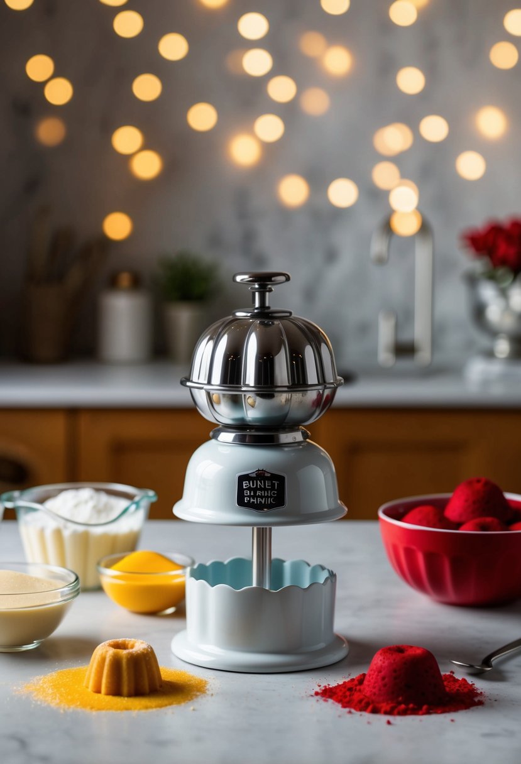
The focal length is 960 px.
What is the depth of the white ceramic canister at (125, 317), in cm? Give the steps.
Endpoints: (125, 270), (125, 363)
Real size: about 28.7 cm
Size in pixels = 363 - 270 = 93 px
Distance = focal length * real size / size in pixels = 960 * 28.7 / 93 = 296.3 cm
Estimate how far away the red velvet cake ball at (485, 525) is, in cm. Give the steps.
Endpoints: (459, 527), (506, 526)
Real size: about 5.2 cm
Size in pixels = sqrt((506 - 459)^2 + (527 - 526)^2) = 47 px
Distance = focal length * real size / size in pixels = 960 * 5.2 / 47 = 106.2 cm
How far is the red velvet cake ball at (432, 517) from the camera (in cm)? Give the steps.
Endpoints: (402, 518), (457, 527)
Real size: about 6.3 cm
Size in pixels = sqrt((457 - 402)^2 + (527 - 518)^2) = 56 px
Distance = focal length * real size / size in pixels = 960 * 6.3 / 56 = 108.0 cm
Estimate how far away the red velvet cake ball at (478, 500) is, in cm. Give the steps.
Endpoints: (444, 509), (511, 509)
Real size: about 7.8 cm
Size in pixels = 511 - 444 = 67 px
Distance = focal length * real size / size in pixels = 960 * 7.8 / 67 = 111.8 cm
